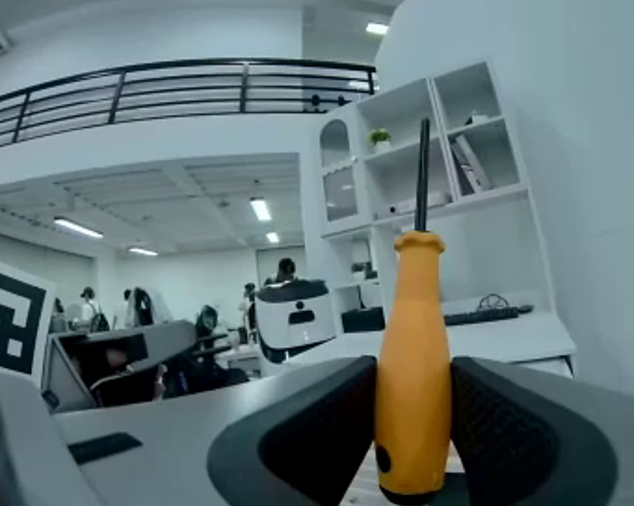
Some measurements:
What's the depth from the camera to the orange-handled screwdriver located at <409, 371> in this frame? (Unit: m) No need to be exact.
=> 0.10 m.
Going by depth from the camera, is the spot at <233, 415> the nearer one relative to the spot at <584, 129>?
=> Yes.
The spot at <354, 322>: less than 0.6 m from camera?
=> No.
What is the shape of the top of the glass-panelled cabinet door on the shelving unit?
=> The top of the glass panel is arched.
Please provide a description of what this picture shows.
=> A gripper holds a screwdriver with an orange handle upright in a bright indoor workspace, with white shelving, a railed upper level and several people in the background.
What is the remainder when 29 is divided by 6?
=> The remainder is five.
